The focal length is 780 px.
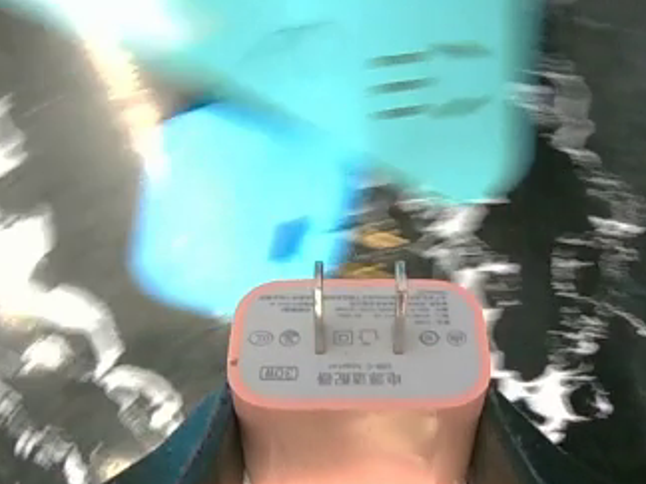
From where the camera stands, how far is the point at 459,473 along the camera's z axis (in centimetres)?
12.9

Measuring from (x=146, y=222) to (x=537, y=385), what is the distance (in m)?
0.143

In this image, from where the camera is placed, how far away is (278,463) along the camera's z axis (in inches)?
4.96

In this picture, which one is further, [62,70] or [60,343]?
[60,343]

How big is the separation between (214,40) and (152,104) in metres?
0.061

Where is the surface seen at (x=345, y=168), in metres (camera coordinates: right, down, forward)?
(0.007, -0.020, 0.218)

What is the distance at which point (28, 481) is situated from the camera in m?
0.315

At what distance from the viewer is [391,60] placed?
0.182m

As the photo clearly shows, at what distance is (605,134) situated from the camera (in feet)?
0.730

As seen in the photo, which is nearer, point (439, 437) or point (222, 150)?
point (439, 437)

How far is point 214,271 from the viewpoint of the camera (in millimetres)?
238

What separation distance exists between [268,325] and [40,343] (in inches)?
6.97

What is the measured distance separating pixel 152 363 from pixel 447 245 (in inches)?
4.46

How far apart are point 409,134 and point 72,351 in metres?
0.155

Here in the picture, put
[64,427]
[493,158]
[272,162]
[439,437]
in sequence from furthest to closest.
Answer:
[64,427], [272,162], [493,158], [439,437]

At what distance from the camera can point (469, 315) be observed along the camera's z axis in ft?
0.421

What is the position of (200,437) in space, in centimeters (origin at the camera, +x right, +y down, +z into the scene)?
(-1.8, 2.9, 11.5)

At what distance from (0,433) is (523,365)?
20.0cm

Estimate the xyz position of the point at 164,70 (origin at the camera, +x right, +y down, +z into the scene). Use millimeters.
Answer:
(-44, -48, 226)

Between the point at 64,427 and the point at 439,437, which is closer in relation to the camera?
the point at 439,437

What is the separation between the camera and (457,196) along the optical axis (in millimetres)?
200

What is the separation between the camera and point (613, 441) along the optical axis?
0.912 ft

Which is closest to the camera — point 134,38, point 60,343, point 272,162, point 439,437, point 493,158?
point 439,437
